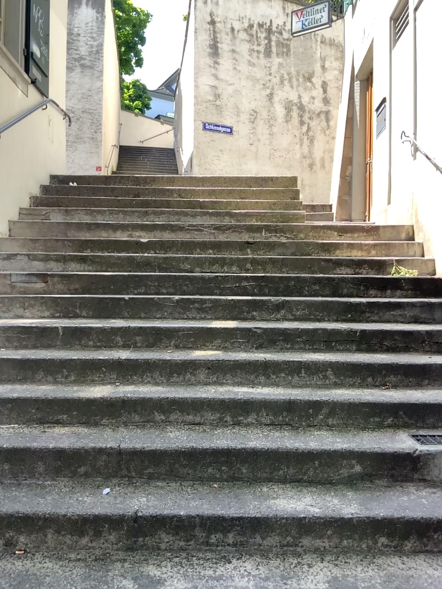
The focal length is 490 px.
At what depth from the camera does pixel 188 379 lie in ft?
9.22

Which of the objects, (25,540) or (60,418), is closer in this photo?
(25,540)

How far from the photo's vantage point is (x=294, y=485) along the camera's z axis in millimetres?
2203

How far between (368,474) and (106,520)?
1.19 metres

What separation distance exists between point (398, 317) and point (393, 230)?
150 centimetres

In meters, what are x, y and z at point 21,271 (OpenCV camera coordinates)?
(-1.65, -0.17, 4.02)

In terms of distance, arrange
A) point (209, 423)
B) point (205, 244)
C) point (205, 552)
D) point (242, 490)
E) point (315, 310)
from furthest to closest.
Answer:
point (205, 244) → point (315, 310) → point (209, 423) → point (242, 490) → point (205, 552)

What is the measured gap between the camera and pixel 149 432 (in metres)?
2.41

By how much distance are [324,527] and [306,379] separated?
2.99ft

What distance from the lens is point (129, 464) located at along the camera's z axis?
232cm

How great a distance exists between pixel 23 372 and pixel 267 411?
145 cm

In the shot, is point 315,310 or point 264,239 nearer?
point 315,310

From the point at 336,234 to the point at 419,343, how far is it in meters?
1.67

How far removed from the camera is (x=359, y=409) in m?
2.62

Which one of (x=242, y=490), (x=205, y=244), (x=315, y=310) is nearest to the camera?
(x=242, y=490)

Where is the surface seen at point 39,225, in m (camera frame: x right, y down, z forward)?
(-1.78, -0.66, 4.78)

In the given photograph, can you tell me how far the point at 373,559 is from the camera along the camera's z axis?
6.32 ft

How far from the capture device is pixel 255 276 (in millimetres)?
4012

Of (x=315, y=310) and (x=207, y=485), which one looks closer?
(x=207, y=485)

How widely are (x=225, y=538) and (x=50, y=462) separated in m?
0.90

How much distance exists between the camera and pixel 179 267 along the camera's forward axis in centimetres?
416

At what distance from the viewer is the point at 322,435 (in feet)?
7.92

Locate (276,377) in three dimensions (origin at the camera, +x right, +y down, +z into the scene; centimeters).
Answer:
(31, 49, 283)
